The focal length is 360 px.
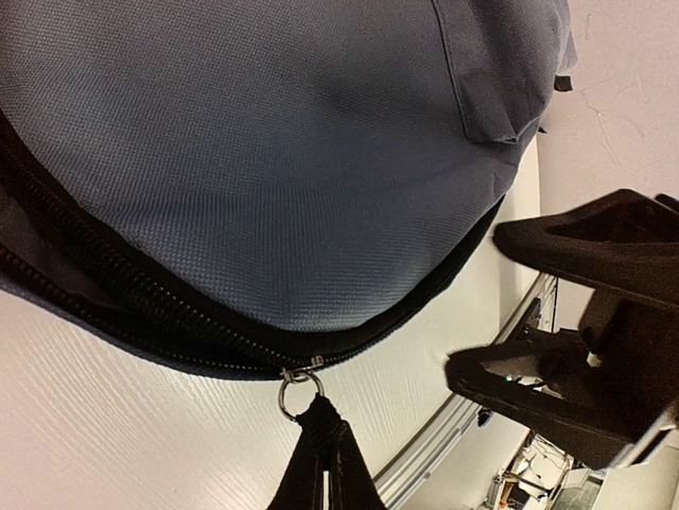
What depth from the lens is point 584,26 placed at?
0.40m

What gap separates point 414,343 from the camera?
1.166 feet

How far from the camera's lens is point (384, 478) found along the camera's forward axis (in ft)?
1.19

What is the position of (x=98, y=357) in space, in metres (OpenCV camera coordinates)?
(-0.126, 0.059, 0.162)

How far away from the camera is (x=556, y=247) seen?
0.09m

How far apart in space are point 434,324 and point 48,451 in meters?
0.36

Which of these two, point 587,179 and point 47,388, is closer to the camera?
point 47,388

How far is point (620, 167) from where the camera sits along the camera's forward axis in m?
0.46

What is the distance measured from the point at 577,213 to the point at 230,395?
0.22 metres

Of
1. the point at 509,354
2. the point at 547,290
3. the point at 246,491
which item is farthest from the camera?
the point at 547,290

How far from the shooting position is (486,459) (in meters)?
0.63

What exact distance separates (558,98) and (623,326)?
0.54 meters

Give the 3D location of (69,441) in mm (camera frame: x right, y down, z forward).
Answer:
(-152, 112, 151)

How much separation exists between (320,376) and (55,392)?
7.58 inches

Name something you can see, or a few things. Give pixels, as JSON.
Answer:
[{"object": "small metal ring", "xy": [298, 391]}]

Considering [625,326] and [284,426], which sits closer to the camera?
[625,326]

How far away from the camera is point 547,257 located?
0.09m

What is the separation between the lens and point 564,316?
2.171 ft
